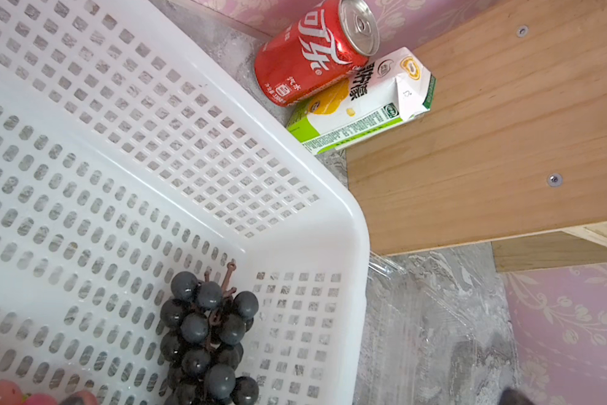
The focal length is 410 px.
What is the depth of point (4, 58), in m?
0.246
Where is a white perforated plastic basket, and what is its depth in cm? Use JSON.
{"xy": [91, 134], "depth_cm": 28.1}
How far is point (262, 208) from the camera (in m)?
0.318
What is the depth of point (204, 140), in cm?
27.7
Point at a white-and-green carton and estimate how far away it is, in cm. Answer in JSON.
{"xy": [365, 102], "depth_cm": 36.9}
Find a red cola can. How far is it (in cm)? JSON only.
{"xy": [315, 53], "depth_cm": 35.7}
